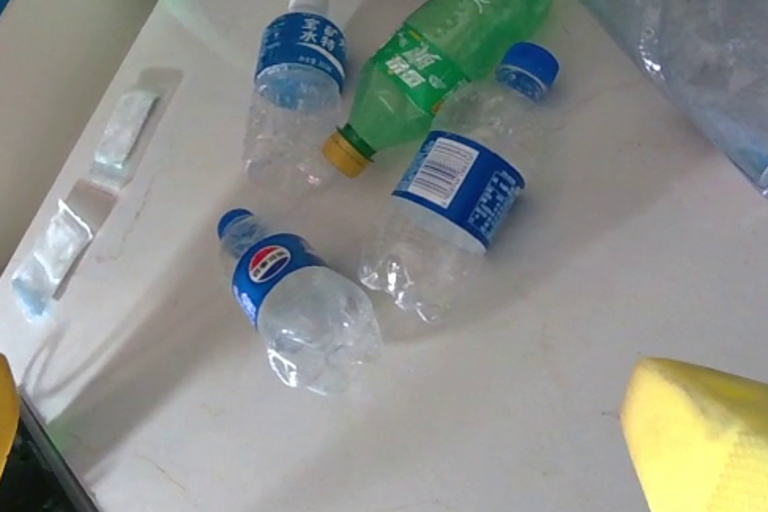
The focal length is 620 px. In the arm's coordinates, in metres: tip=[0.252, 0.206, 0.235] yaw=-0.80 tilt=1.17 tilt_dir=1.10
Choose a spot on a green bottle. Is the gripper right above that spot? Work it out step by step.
Green bottle: pixel (488, 8)
Going straight down, the gripper lands at: (657, 505)
Error right in the picture: about -0.010 m
Error up in the picture: about 0.245 m
Picture right, in the arm's axes = (cos(yaw), sin(yaw)) = (cos(-0.80), sin(-0.80)) = (0.697, -0.717)
Picture up, in the arm's axes = (-sin(yaw), cos(yaw)) = (0.717, 0.697)
Move = error right * picture right + error up * picture up = -0.010 * (0.697, -0.717) + 0.245 * (0.717, 0.697) = (0.169, 0.178) m
Goal = tip + move = (0.252, 0.206) + (0.169, 0.178) = (0.421, 0.384) m
Length of the move = sqrt(0.169^2 + 0.178^2) = 0.245 m
Lined up (within 0.02 m)? 0.245 >= 0.02, so no
